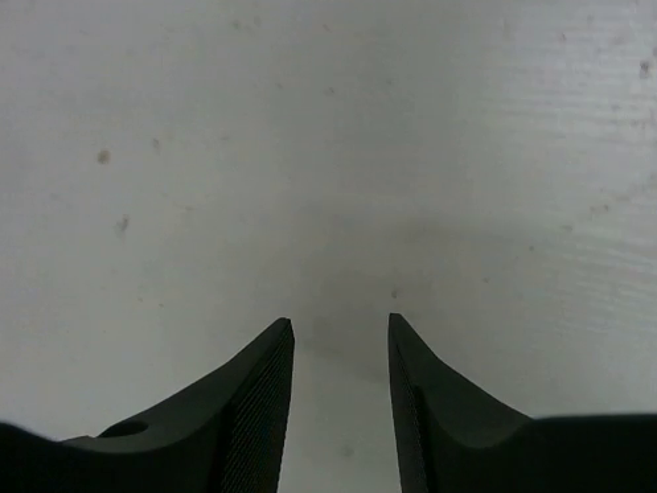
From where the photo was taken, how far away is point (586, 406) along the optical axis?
0.157 metres

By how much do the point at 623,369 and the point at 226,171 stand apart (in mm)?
146

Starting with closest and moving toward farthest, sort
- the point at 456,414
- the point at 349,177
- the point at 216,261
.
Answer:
the point at 456,414 → the point at 349,177 → the point at 216,261

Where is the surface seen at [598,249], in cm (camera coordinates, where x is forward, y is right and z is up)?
(15.0, 8.1, -0.1)

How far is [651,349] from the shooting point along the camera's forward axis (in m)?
0.149

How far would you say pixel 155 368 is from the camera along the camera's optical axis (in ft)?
0.684

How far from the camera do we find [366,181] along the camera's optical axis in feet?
0.563

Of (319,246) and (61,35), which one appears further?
(61,35)

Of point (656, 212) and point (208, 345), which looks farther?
point (208, 345)

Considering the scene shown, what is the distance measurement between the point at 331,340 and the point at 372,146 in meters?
0.068

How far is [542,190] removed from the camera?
154mm

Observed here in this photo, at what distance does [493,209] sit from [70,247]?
166 millimetres

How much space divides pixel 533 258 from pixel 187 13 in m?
0.144

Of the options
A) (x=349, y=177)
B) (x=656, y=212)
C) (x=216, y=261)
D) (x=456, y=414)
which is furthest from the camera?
(x=216, y=261)

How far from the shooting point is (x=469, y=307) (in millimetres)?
165

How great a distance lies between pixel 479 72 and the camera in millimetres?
156

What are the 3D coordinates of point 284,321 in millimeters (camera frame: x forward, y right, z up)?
(172, -14, -25)

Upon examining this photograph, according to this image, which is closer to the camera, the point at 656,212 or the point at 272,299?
the point at 656,212

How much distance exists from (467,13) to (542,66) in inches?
1.09

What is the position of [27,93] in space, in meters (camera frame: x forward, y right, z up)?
(0.213, -0.120, 0.061)

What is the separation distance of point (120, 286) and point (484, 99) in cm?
15.2

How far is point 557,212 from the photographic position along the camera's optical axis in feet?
0.502

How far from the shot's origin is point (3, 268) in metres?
0.229
